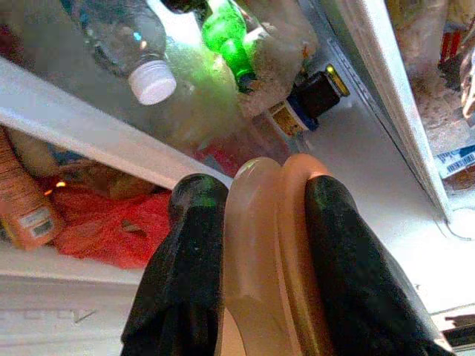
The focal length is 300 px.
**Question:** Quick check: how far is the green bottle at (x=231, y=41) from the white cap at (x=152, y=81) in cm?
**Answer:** 26.1 cm

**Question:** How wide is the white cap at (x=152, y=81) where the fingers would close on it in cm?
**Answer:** 2.9 cm

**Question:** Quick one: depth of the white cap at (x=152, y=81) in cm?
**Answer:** 19.8 cm

